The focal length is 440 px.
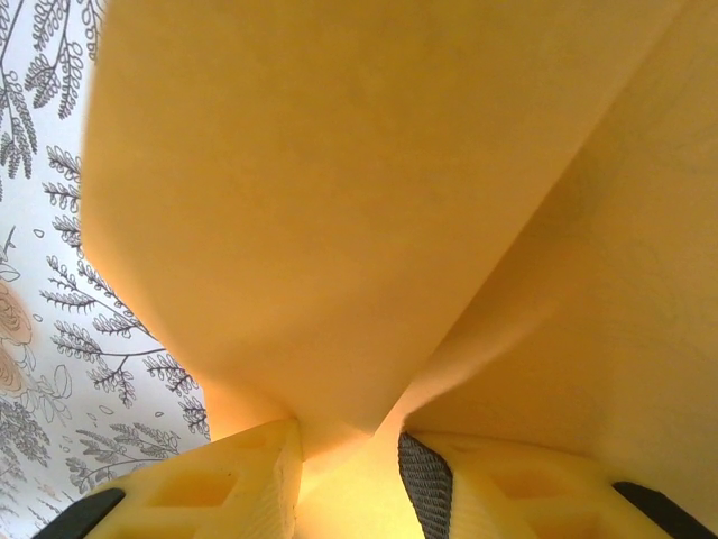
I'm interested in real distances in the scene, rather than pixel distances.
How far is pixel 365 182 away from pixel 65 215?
0.08m

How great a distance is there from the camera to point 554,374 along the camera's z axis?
0.224ft

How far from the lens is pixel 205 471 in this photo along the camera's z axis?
6.8 cm

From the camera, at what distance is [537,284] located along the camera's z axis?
0.206 ft

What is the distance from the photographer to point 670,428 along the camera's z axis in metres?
0.06

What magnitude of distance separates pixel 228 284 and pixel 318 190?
0.03 meters

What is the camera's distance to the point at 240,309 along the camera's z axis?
9.0 centimetres

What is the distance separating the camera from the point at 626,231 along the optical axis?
0.06 m

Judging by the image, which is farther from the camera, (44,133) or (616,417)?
(44,133)

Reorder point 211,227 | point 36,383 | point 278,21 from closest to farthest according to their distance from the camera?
1. point 278,21
2. point 211,227
3. point 36,383

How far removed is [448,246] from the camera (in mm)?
64

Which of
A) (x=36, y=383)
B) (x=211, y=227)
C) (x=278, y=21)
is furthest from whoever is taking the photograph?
(x=36, y=383)

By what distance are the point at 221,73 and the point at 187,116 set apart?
0.01m

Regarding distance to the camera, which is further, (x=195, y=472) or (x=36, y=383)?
(x=36, y=383)

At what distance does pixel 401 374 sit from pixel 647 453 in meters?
0.04

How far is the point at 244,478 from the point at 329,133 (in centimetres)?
5.4

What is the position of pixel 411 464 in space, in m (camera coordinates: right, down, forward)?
(0.009, 0.037, 0.082)

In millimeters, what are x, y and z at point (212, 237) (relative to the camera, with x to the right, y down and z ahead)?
(-29, -6, 86)

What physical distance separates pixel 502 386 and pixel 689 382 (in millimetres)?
26

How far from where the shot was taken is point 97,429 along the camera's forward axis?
0.16m

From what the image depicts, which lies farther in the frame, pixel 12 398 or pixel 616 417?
pixel 12 398

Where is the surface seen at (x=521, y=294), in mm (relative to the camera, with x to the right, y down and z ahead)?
(23, 4, 65)

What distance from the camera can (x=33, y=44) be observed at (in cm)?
8.5
